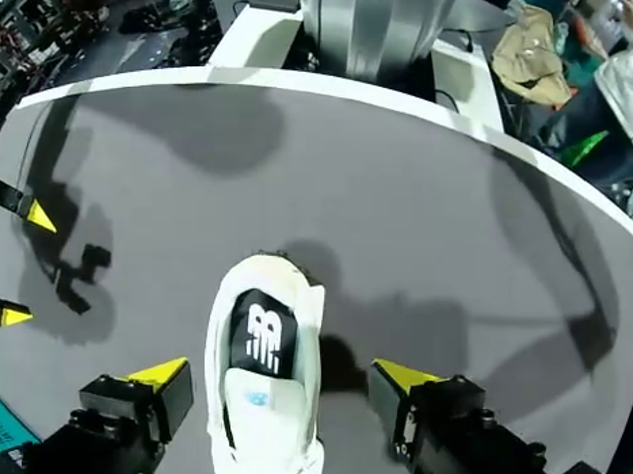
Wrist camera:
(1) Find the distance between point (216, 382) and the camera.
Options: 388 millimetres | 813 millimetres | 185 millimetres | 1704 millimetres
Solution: 185 millimetres
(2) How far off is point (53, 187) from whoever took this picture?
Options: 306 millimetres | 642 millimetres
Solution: 306 millimetres
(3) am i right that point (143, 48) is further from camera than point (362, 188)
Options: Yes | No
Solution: Yes
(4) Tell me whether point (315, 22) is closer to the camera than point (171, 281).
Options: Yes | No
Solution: No
